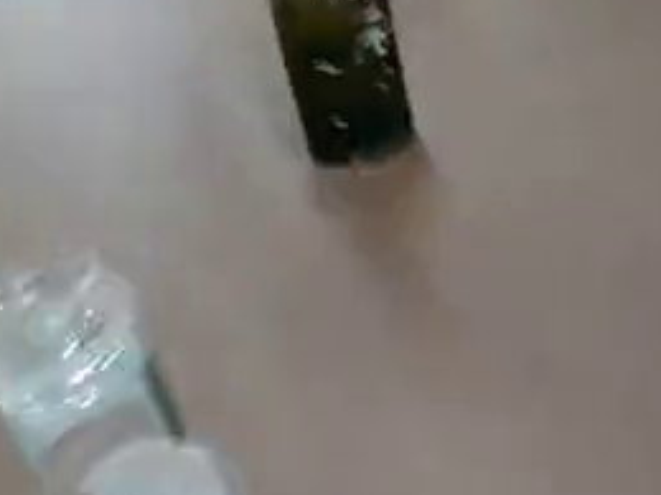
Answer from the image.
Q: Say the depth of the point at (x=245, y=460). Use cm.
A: It's 47.4 cm away.
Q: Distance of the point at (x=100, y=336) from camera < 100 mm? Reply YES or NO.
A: NO.
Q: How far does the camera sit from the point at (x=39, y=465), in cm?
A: About 20.9 cm.
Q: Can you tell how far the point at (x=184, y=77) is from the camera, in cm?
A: 104.1 cm or so.
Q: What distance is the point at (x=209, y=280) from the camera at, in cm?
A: Approximately 64.4 cm.
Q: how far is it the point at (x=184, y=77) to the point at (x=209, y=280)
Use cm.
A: About 44.9 cm.
